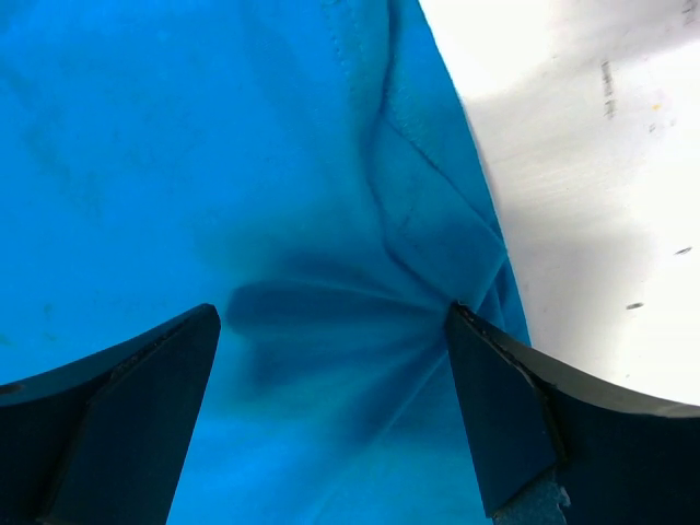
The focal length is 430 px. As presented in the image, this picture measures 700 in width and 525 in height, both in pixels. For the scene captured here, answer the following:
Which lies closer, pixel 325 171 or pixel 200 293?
pixel 325 171

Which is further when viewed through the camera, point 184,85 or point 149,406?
point 184,85

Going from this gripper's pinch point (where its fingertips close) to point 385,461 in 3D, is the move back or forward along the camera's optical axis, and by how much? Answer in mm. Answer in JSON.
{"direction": "forward", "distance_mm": 27}

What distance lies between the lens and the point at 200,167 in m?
0.14

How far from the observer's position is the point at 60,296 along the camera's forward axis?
176 mm

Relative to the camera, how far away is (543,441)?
0.258ft

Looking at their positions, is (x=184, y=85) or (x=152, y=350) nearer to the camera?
(x=152, y=350)

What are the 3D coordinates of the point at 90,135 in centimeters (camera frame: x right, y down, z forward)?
(-9.1, -4.7, 14.7)

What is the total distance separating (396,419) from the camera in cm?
16.7

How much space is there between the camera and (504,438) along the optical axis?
0.10 m

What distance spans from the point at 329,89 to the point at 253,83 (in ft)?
0.08

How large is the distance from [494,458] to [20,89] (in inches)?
7.43

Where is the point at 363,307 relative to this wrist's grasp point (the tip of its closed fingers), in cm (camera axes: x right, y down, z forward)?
(1.1, -0.3, 0.2)

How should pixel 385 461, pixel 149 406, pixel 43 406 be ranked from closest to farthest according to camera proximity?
pixel 43 406, pixel 149 406, pixel 385 461

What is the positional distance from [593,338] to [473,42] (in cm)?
10.3

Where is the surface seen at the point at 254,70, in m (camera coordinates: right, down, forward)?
(-0.029, -0.061, 0.130)

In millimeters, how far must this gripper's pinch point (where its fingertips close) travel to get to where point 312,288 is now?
13

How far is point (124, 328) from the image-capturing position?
176 mm

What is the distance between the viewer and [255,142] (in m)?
0.14

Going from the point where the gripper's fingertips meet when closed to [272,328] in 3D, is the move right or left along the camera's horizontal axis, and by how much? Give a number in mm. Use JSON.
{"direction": "left", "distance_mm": 23}

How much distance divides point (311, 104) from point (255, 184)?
0.106 ft

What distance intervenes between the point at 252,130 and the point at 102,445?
9.8cm

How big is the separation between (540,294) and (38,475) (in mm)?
137

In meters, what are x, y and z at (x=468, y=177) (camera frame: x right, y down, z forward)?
(0.036, -0.028, 0.132)

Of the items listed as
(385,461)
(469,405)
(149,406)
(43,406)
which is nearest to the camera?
(43,406)

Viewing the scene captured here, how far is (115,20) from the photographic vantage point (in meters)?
0.13

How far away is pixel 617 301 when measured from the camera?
13.9cm
